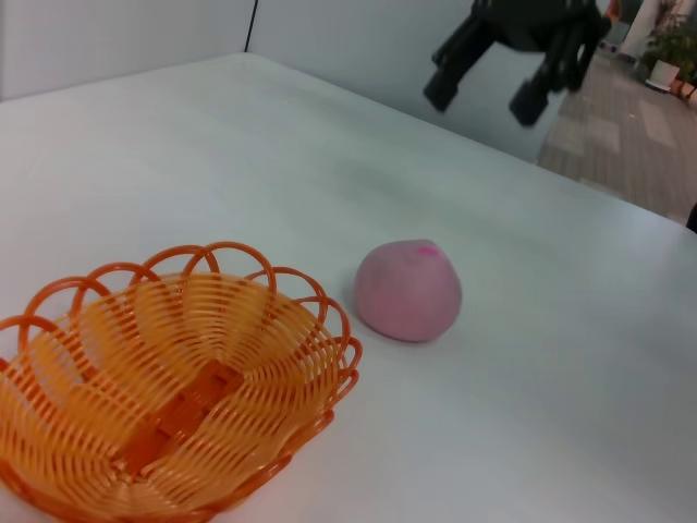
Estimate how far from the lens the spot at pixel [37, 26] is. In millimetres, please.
521
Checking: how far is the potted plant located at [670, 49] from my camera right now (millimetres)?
5639
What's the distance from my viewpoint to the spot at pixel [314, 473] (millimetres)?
292
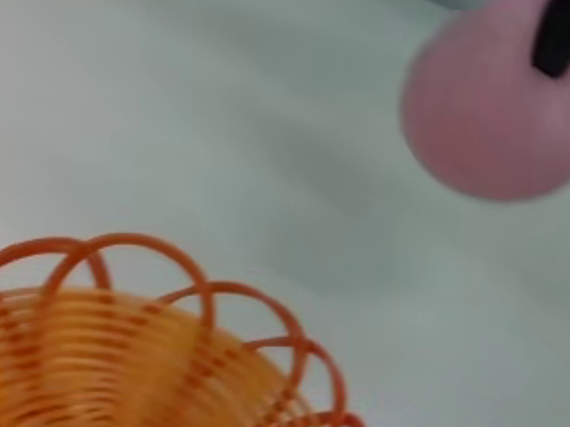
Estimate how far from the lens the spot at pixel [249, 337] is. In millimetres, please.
401
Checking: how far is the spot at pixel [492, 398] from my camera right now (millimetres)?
410
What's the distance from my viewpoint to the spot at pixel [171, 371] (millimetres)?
329
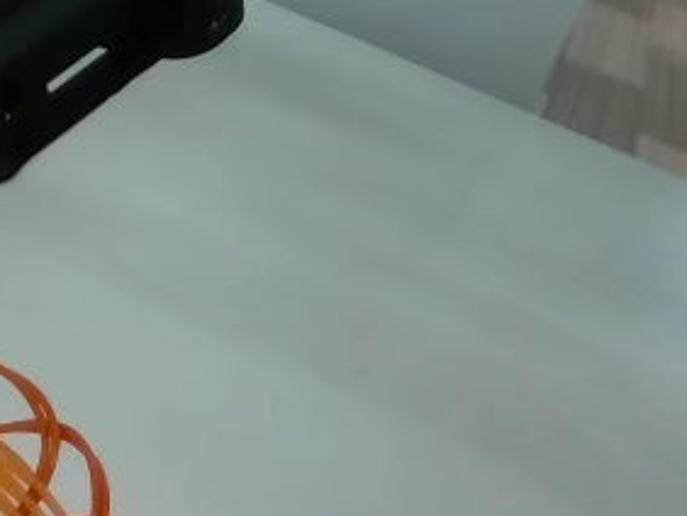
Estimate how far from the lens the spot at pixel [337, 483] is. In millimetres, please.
423
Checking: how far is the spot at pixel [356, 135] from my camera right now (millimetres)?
682
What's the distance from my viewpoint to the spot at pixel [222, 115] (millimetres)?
644
